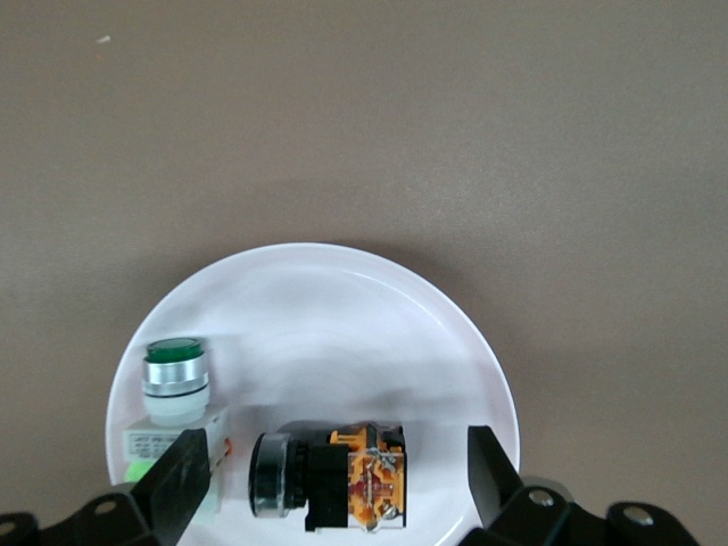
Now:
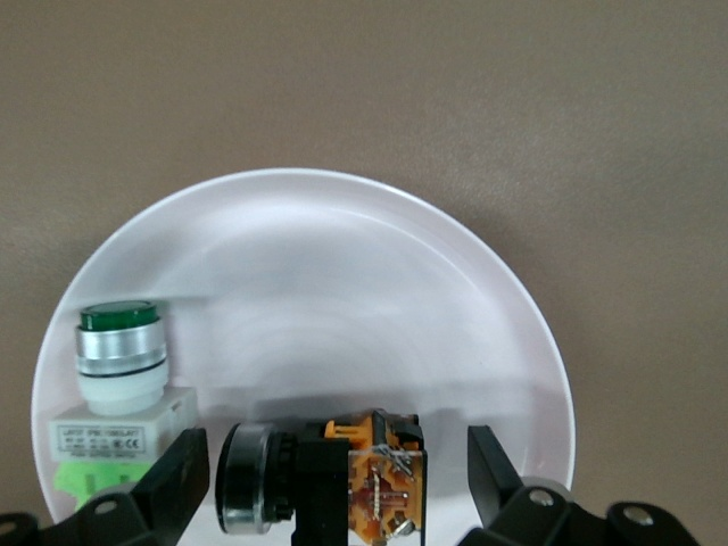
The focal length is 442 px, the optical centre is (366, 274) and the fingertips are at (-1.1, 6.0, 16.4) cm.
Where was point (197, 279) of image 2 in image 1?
[231, 322]
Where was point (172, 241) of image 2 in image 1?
[212, 294]
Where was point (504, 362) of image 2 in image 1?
[465, 384]
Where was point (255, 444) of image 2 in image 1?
[277, 449]
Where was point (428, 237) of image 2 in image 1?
[407, 290]
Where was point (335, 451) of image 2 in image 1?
[338, 454]
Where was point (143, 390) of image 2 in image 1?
[192, 408]
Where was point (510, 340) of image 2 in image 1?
[469, 367]
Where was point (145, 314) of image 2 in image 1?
[193, 350]
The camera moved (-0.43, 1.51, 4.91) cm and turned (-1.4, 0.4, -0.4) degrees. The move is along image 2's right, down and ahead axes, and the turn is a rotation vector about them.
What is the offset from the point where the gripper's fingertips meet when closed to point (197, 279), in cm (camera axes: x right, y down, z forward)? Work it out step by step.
Same point in image 1: (231, 322)
Lens distortion: small
With the camera's turn undone = (231, 322) rotated by (1.4, -0.4, 0.4) degrees = (228, 310)
Shift in x = 228 - 197 = 31 px
Pixels from centre = 228 - 366 = -138 px
Depth = (focal length * move right - pixels from centre * move ahead) / shift = (442 * (-0.43) - (-138) * 4.91) / 31 = (-190.06 - (-677.58)) / 31 = 487.52 / 31 = 15.7 cm
Right of the camera = (x - centre x) * depth / focal length = (197 - 366) * 15.7 / 442 = -6.0 cm
Down from the camera = (y - centre y) * depth / focal length = (279 - 274) * 15.7 / 442 = 0.2 cm
From the fingertips = (right, down, depth) - fingertips = (-6.0, 0.2, 15.7) - (-1.1, 6.0, 16.4) = (-4.9, -5.8, -0.7) cm
If I closed now, would that point be between the fingertips? no
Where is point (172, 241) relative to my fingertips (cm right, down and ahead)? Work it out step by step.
Same point in image 1: (212, 294)
Lens distortion: small
With the camera's turn undone = (212, 294) rotated by (1.4, -0.4, 0.4) degrees = (209, 282)
Shift in y = 282 - 241 = 41 px
Pixels from centre = 282 - 274 = 8 px
Depth = (focal length * move down - pixels from centre * move ahead) / shift = (442 * 1.51 - 8 * 4.91) / 41 = (667.42 - 39.28) / 41 = 628.14 / 41 = 15.3 cm
Right of the camera = (x - centre x) * depth / focal length = (172 - 366) * 15.3 / 442 = -6.7 cm
Down from the camera = (y - centre y) * depth / focal length = (241 - 274) * 15.3 / 442 = -1.1 cm
From the fingertips = (right, down, depth) - fingertips = (-6.7, -1.1, 15.3) - (-1.1, 6.0, 16.4) = (-5.6, -7.1, -1.1) cm
If I closed now, would that point be between the fingertips? no
